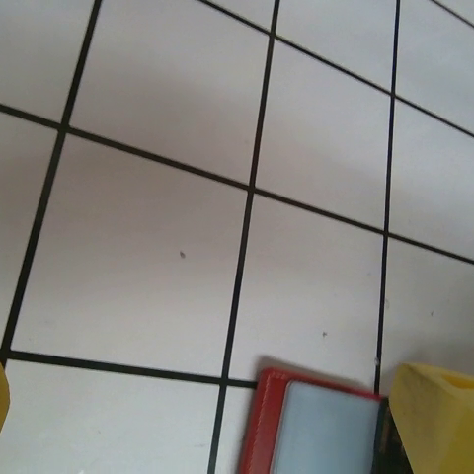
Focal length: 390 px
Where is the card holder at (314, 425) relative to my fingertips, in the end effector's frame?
Right by 6.2 cm / down by 10.7 cm / forward by 7.2 cm
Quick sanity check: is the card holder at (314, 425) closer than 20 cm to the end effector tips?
Yes
